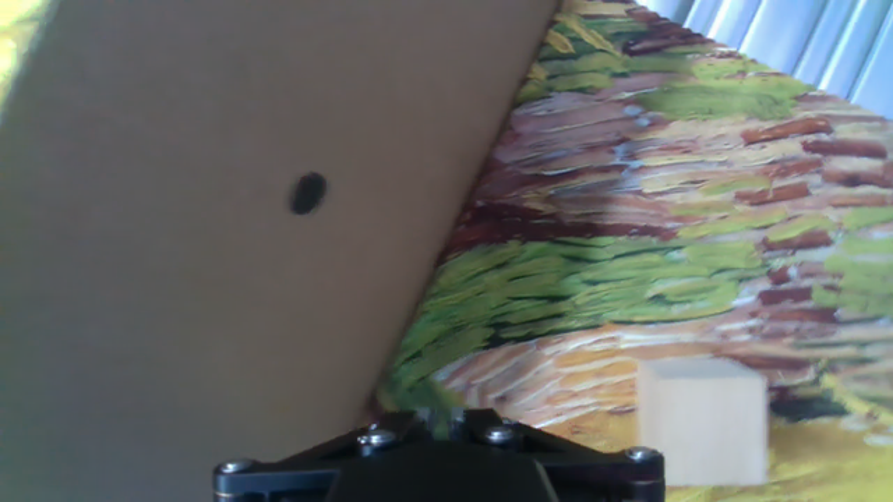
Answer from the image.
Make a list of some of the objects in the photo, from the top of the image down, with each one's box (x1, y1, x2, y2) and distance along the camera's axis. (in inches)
brown cardboard box: [0, 0, 555, 502]; 10.2 in
wooden cube: [638, 358, 769, 485]; 14.1 in

